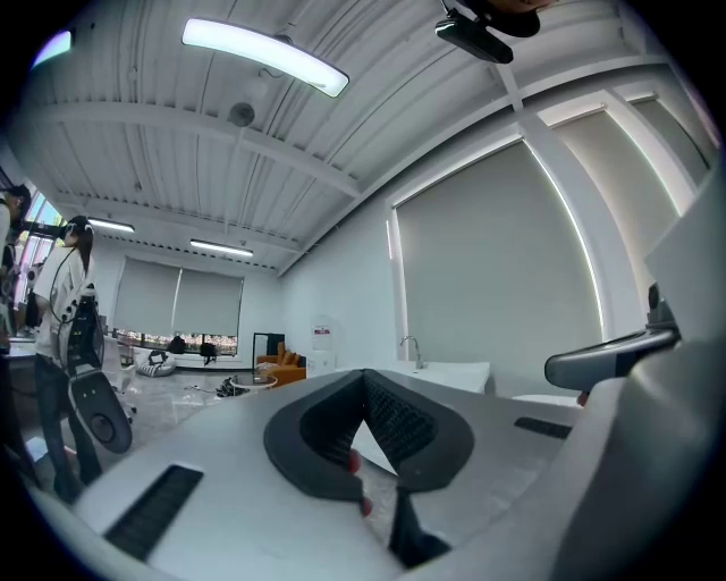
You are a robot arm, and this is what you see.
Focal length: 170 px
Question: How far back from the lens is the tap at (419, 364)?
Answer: Roughly 1.20 m from the viewpoint.

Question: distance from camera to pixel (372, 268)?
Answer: Depth: 1.87 m.

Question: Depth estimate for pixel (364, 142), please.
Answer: It's roughly 1.44 m from the lens.

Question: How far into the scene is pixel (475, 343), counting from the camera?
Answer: Somewhere near 1.12 m.

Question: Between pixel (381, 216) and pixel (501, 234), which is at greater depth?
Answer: That would be pixel (381, 216).

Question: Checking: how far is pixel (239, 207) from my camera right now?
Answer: 2.13 m or so.

